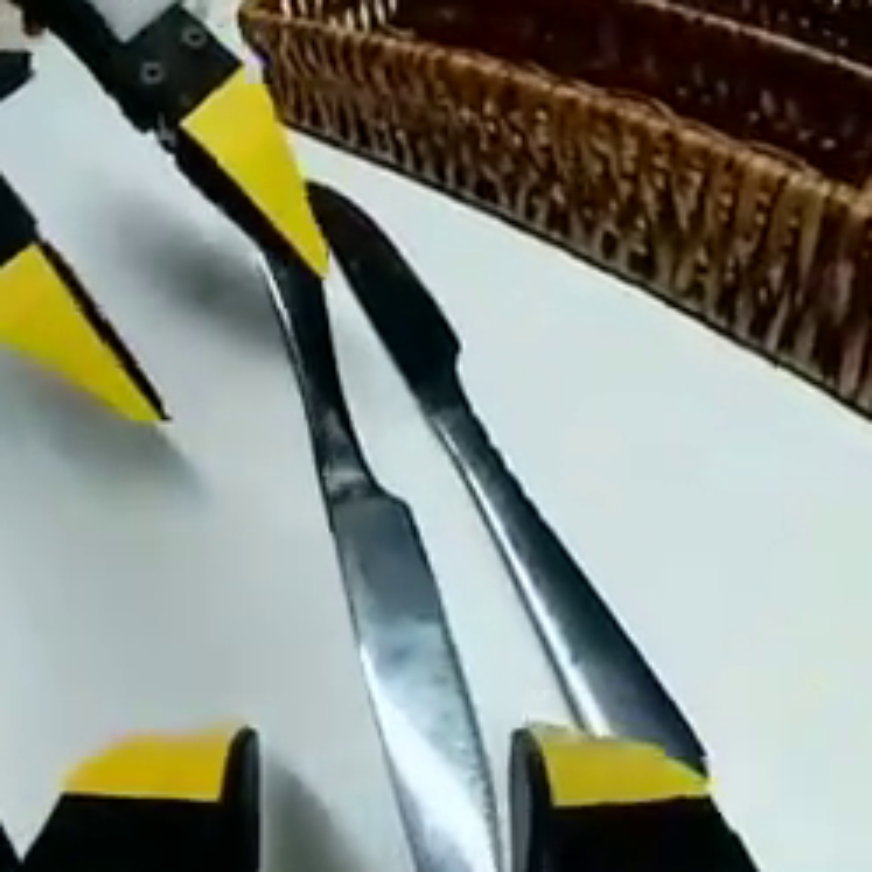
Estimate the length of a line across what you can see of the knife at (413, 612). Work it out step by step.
Real span ≈ 1.9 cm
Endpoints: (356, 627), (444, 605)
Apparent span = √((444 − 356)² + (627 − 605)²) = 91 px
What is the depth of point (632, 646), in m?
0.134
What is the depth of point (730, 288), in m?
0.168
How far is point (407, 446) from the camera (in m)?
0.177
